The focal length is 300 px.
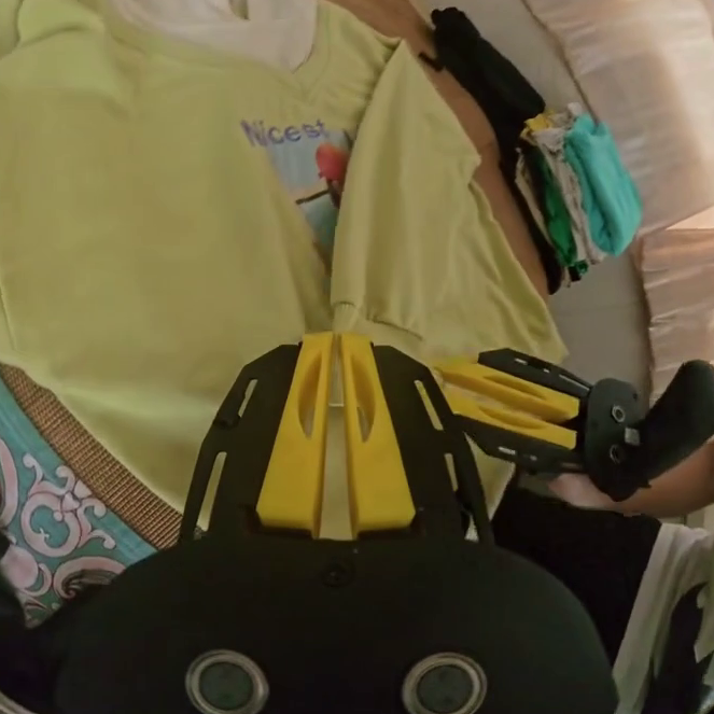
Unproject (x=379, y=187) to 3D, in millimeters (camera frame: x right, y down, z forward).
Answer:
(28, -195, 317)

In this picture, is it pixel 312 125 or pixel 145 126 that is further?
pixel 312 125

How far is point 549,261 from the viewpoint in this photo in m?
0.782

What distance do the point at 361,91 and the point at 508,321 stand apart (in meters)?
0.459

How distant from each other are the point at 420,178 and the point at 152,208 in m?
0.332

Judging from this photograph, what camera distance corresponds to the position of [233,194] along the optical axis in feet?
0.703

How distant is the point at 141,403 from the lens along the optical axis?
16.9 cm

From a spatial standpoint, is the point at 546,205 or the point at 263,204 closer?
the point at 263,204

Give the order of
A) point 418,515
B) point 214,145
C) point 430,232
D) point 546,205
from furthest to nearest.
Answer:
1. point 546,205
2. point 430,232
3. point 214,145
4. point 418,515

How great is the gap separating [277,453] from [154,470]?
0.160 meters

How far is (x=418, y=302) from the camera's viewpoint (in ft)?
1.197

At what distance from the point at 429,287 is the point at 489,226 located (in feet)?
0.854

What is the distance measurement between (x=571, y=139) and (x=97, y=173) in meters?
0.947

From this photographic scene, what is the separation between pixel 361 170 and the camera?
0.297m

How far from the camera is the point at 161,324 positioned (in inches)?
6.97

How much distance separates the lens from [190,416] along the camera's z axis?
19.0 centimetres

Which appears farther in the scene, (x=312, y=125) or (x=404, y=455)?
(x=312, y=125)

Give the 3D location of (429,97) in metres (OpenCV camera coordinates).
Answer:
(0.125, -0.425, 0.381)

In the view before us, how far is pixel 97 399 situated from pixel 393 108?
1.528 ft

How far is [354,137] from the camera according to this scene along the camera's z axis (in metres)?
0.310

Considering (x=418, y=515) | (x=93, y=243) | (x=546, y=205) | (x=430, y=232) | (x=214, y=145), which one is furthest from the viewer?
(x=546, y=205)

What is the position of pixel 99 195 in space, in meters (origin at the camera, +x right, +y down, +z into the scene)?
(-0.181, -0.111, 0.146)

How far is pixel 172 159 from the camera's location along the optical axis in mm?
179
